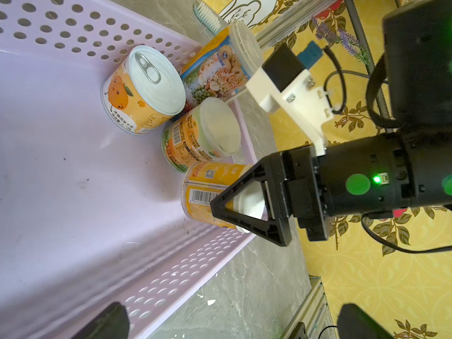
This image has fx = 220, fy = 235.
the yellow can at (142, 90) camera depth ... 9.2 inches
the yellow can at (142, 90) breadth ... 3.7 inches
